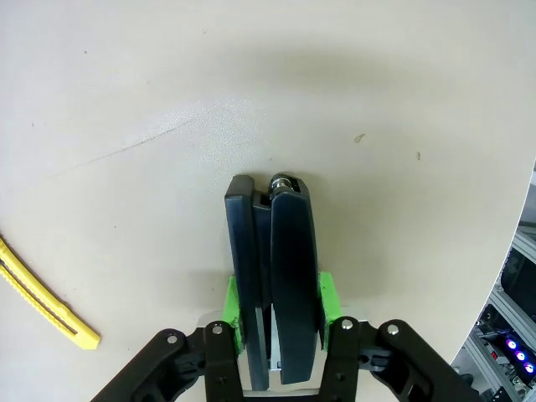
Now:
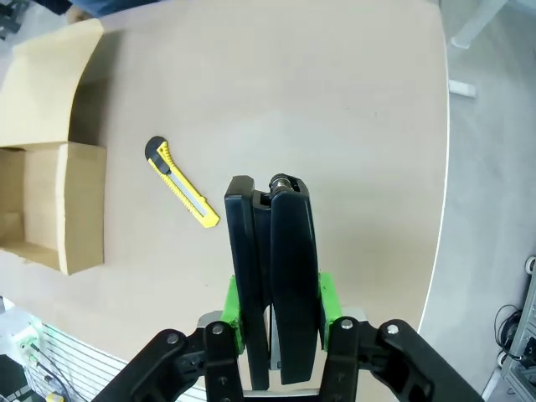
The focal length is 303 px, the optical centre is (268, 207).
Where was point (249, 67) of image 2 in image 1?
[103, 26]
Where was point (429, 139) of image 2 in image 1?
[495, 208]
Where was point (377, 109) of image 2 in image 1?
[419, 143]
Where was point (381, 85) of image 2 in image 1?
[435, 83]
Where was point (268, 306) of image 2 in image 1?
moved
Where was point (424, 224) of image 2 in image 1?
[447, 336]
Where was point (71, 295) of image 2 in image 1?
out of view
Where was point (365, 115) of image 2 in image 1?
[392, 156]
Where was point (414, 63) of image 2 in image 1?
[498, 43]
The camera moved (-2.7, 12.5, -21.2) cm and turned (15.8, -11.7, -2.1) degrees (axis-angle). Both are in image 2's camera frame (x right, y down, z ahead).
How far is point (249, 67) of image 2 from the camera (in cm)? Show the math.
In image 1: (103, 26)
Lens distortion: too large to triangulate
Estimated depth ~ 36.1 cm
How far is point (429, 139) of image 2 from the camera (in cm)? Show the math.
In image 1: (495, 208)
Lens distortion: too large to triangulate
Estimated depth ~ 32.4 cm
